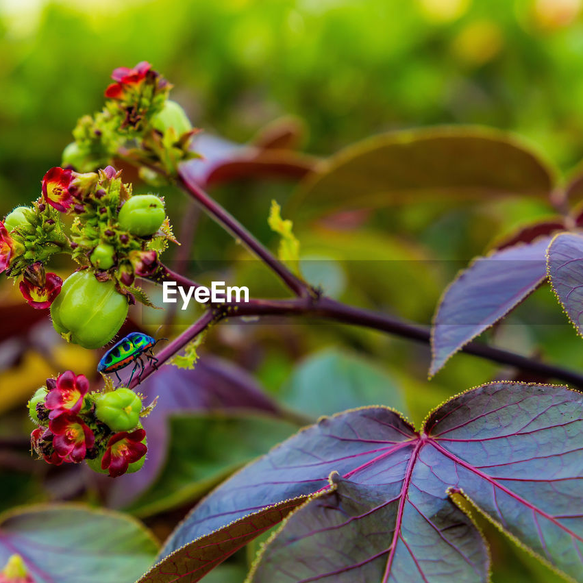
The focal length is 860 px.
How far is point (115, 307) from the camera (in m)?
0.131
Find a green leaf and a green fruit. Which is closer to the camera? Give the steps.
Green leaf: at (426, 171), depth ≈ 23.1 cm
Green fruit: at (88, 311), depth ≈ 12.9 cm
Compare the depths: 12.9 < 23.1
Closer to the camera: green fruit
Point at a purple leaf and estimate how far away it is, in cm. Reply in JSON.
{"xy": [37, 546], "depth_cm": 17.9}
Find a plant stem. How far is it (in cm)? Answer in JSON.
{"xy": [242, 235], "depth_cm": 15.9}
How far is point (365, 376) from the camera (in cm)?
24.8
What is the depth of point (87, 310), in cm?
12.9
